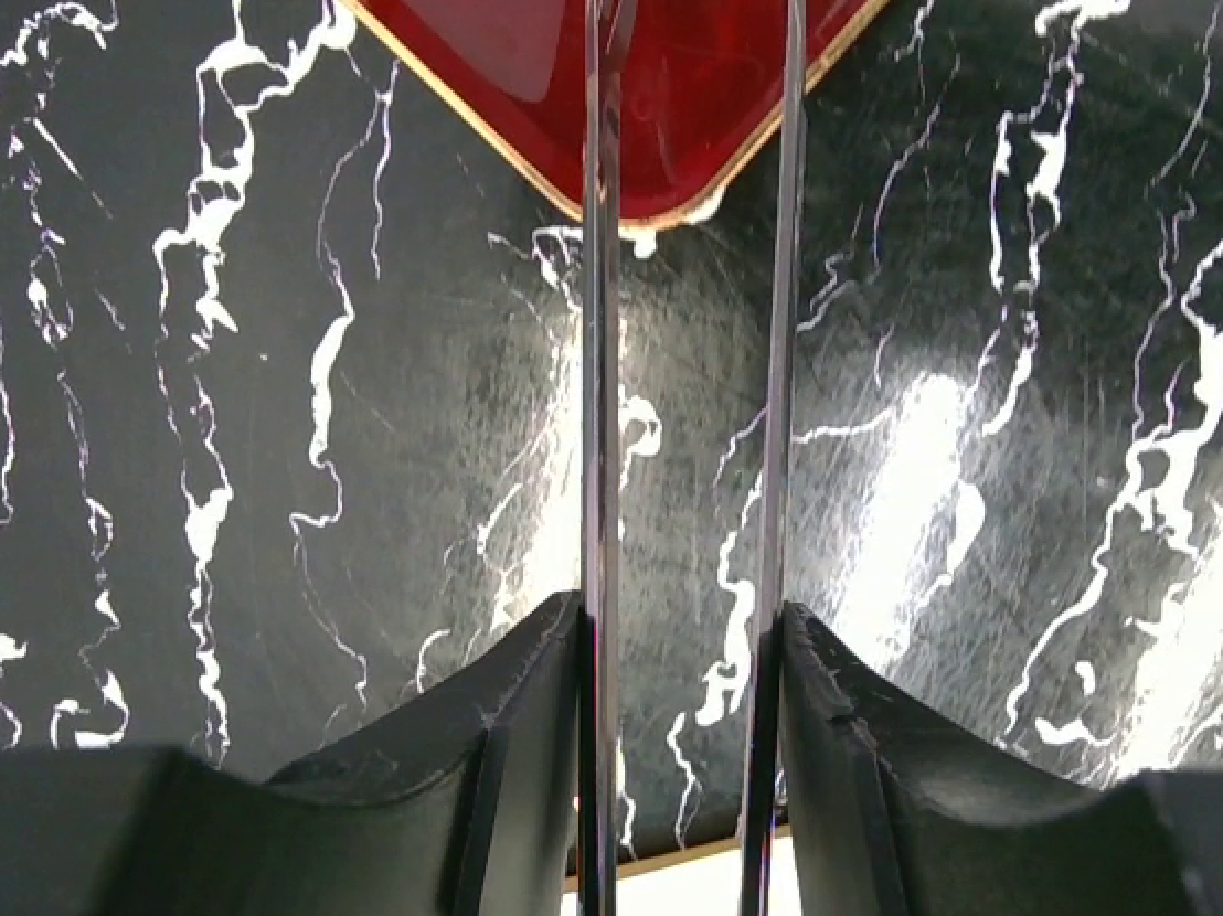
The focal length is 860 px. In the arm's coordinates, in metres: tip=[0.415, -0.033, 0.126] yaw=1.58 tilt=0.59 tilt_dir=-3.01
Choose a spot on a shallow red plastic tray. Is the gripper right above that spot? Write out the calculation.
Shallow red plastic tray: pixel (493, 40)
Spot straight below the gripper: (719, 473)
Offset right in the image ≈ -0.060 m
Offset up in the image ≈ 0.117 m
Image right, in the arm's axes = (cos(yaw), sin(yaw)) = (cos(1.58), sin(1.58)) = (-0.009, 1.000)
Image up, in the arm's axes = (-sin(yaw), cos(yaw)) = (-1.000, -0.009)
Move = offset right * image right + offset up * image up = -0.060 * (-0.009, 1.000) + 0.117 * (-1.000, -0.009) = (-0.116, -0.061) m
New position = tip + move = (0.415, -0.033) + (-0.116, -0.061) = (0.299, -0.094) m
Length of the move = sqrt((-0.116)^2 + (-0.061)^2) = 0.131 m
Lined up (within 0.02 m)? 0.131 >= 0.02, so no
